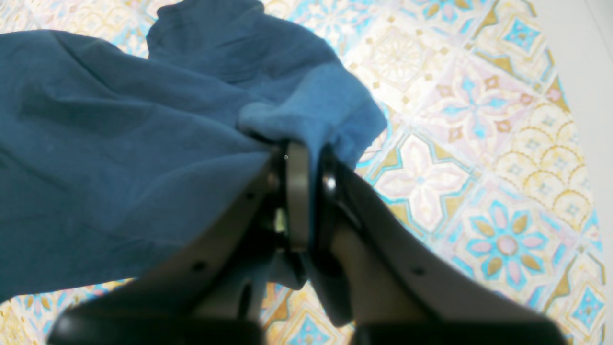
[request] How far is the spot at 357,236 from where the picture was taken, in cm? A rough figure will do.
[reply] The camera is 7cm from the spot at 357,236.
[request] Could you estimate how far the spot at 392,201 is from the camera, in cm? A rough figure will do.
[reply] It's 25cm away.
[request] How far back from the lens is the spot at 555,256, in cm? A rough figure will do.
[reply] It's roughly 23cm from the lens.
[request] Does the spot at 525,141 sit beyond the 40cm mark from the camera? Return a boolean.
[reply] False
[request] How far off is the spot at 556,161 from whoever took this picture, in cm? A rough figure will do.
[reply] The spot at 556,161 sits about 24cm away.
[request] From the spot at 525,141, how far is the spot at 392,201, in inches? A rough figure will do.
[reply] Roughly 6in.
